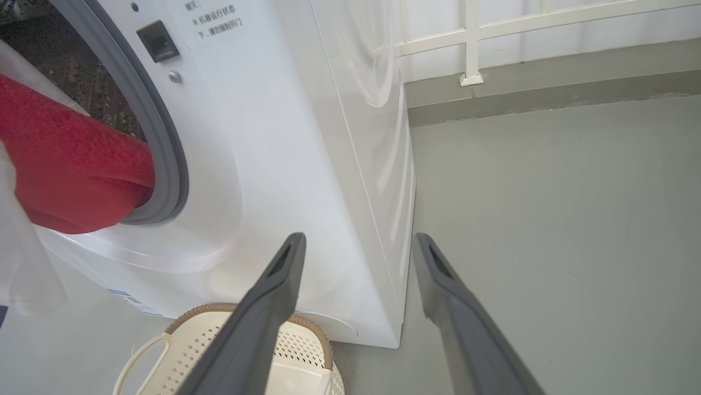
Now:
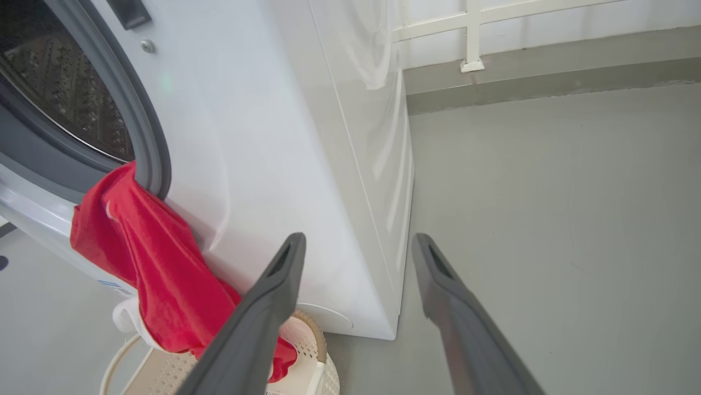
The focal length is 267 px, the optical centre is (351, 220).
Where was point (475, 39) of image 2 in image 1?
[474, 54]
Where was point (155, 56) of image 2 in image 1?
[181, 86]
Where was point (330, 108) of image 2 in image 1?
[339, 132]
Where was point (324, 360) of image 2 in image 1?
[330, 367]
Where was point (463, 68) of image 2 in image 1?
[463, 82]
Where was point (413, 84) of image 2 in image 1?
[414, 98]
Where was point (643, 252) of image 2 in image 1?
[641, 261]
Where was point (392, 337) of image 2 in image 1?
[396, 345]
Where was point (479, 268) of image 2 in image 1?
[480, 278]
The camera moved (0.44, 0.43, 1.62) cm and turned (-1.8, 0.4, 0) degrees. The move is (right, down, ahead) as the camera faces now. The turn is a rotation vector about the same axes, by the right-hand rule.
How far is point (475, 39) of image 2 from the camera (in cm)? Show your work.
In image 1: (474, 54)
Lens distortion: small
Corrected for the turn = (474, 54) rotated by (1.8, -0.4, 0) degrees = (474, 43)
Parallax in y = 43 - 39 = 4 px, too small to triangulate
Estimated depth ≈ 91.2 cm
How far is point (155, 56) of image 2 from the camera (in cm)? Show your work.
In image 1: (181, 86)
Lens distortion: too large to triangulate
Estimated depth ≈ 17.3 cm
